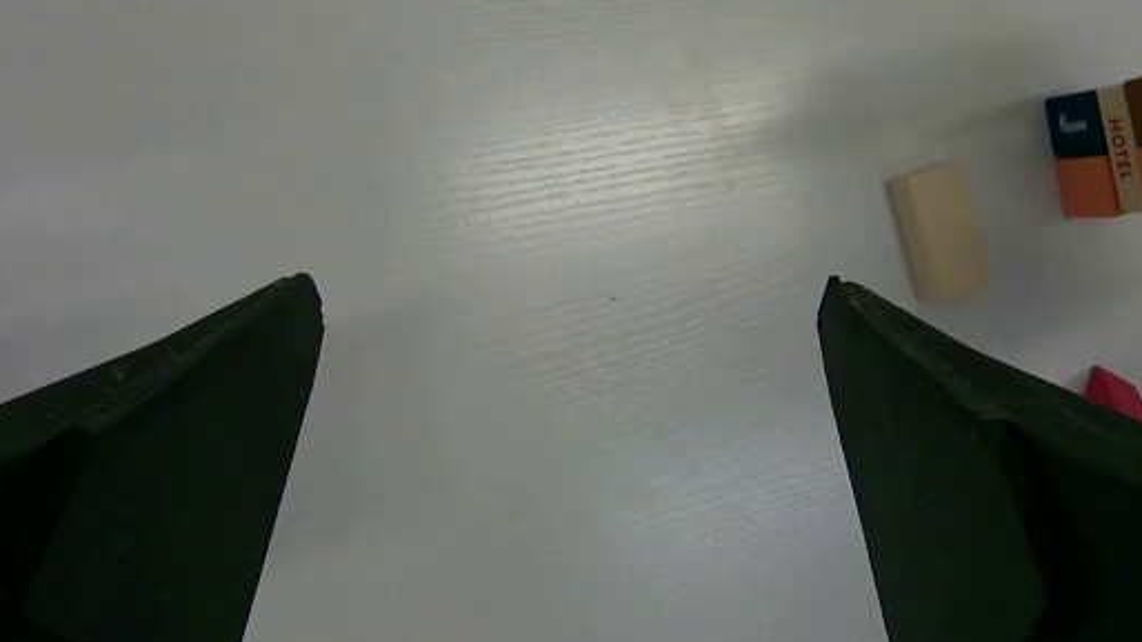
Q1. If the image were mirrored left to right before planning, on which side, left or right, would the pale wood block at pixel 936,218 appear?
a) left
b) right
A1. a) left

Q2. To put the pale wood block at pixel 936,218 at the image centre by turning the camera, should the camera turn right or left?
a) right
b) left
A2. a) right

